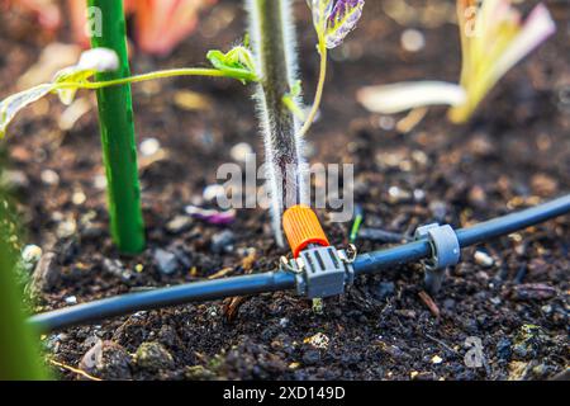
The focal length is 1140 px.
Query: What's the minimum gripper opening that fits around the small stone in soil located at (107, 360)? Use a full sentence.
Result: Measured across, the small stone in soil located at (107, 360) comes to 11mm.
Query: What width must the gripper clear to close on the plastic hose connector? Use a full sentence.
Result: A gripper closing on the plastic hose connector needs an opening of about 11mm.
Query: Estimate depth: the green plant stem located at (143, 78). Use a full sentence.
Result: The green plant stem located at (143, 78) appears at a camera distance of 334mm.
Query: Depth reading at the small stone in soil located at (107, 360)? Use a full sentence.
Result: The small stone in soil located at (107, 360) sits 339mm from the camera.
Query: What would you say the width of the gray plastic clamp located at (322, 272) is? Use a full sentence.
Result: A grasp on the gray plastic clamp located at (322, 272) requires a jaw opening of about 15mm.
